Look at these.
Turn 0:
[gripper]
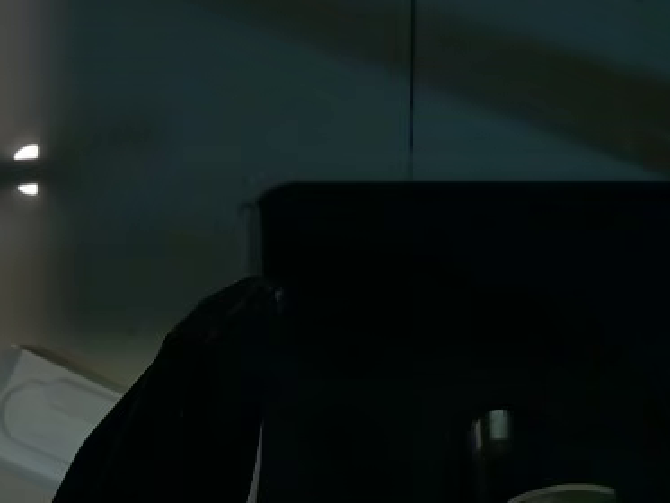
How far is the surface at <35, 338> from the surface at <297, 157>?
Taking depth into account, the surface at <35, 338> and the surface at <297, 157> are 27.6 cm apart.
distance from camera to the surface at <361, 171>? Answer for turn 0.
The surface at <361, 171> sits 64.0 cm from the camera.
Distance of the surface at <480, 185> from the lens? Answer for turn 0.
The camera is separated from the surface at <480, 185> by 62.7 cm.
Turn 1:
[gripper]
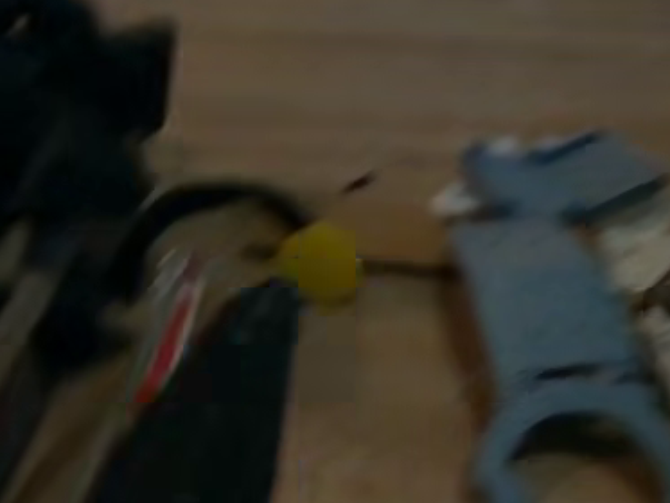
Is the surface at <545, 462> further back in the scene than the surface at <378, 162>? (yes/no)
No.
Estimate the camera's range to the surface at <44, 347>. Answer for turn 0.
The picture puts the surface at <44, 347> at a depth of 67.2 cm.
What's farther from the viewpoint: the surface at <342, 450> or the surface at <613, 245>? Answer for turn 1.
Of the surface at <342, 450> and the surface at <613, 245>, the camera is farther from the surface at <613, 245>.
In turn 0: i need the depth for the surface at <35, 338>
The range from the camera to the surface at <35, 338> is 67.4 cm.
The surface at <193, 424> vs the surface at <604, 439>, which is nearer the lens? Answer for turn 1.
Of the surface at <604, 439> and the surface at <193, 424>, the one nearer the lens is the surface at <193, 424>.
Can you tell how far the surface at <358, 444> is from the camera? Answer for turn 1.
Seen from the camera, the surface at <358, 444> lies at a depth of 25.1 cm.
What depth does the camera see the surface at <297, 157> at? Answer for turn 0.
The camera sees the surface at <297, 157> at a depth of 64.7 cm.
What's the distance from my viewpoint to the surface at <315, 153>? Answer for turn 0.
Seen from the camera, the surface at <315, 153> lies at a depth of 64.5 cm.
